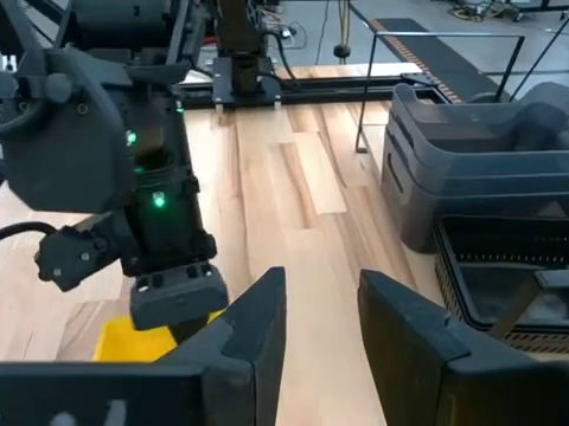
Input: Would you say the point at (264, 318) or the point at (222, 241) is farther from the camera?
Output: point at (222, 241)
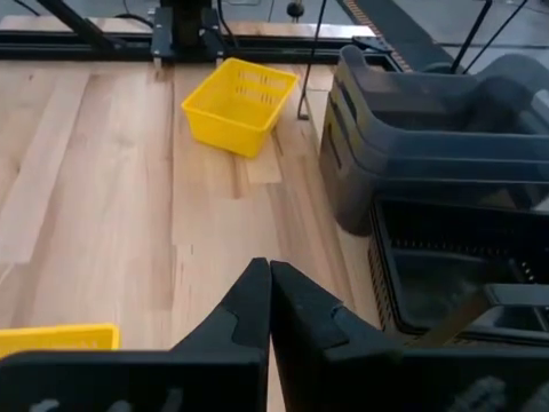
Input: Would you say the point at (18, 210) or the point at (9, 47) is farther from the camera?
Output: point at (9, 47)
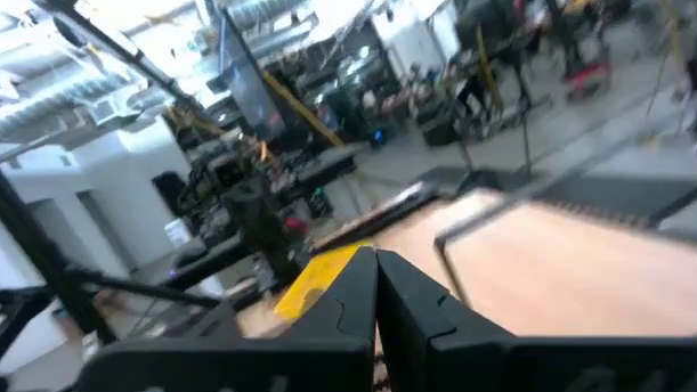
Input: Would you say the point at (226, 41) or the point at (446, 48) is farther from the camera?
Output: point at (446, 48)
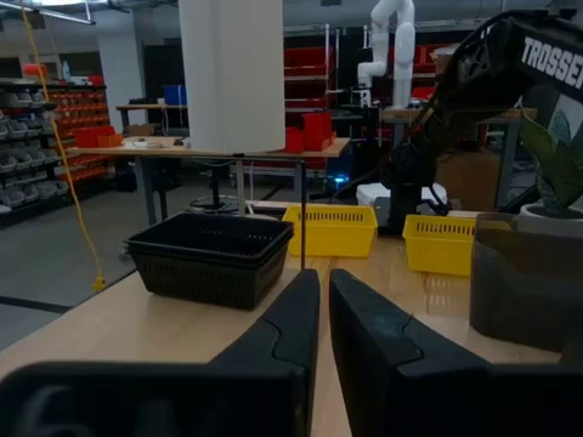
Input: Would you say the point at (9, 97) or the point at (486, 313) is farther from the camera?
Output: point at (9, 97)
